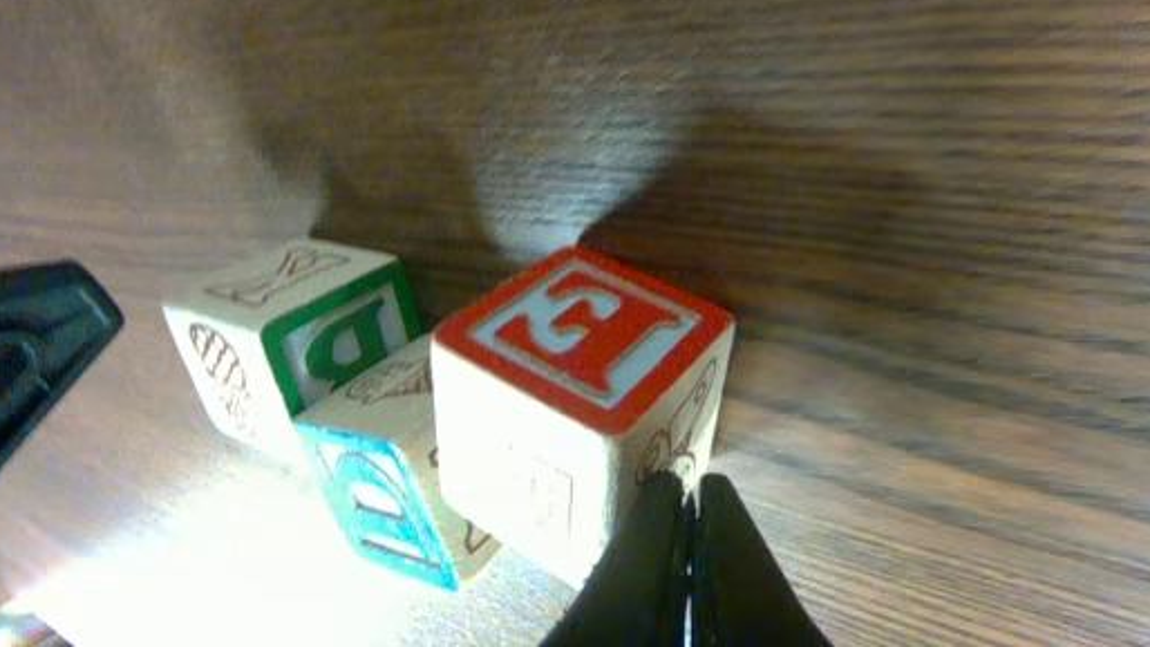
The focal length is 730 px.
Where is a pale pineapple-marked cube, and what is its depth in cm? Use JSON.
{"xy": [365, 430], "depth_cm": 11.1}
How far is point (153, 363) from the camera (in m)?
0.229
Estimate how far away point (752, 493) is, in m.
0.116
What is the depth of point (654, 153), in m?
0.099
